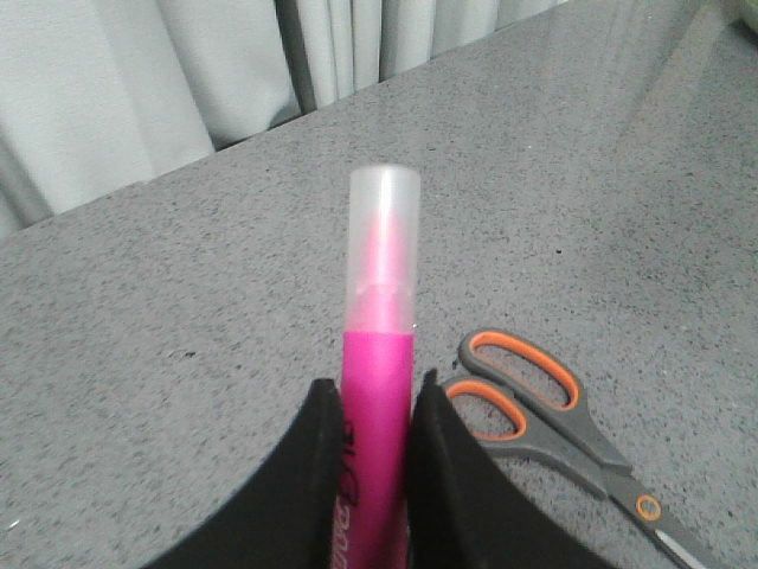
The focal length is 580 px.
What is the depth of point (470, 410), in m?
0.314
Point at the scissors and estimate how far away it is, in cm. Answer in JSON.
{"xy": [559, 435], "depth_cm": 29.4}
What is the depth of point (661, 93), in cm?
55.2
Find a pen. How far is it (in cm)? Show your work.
Pixel: (370, 532)
Endpoints: (343, 366), (412, 368)
Apparent size = √((412 − 343)² + (368 − 366)²) = 69 px
Real size ≈ 1.3 cm
Distance from the camera = focal length × real size ÷ apparent size = 580 × 1.3 ÷ 69 = 10.9 cm
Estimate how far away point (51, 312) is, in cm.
34.9
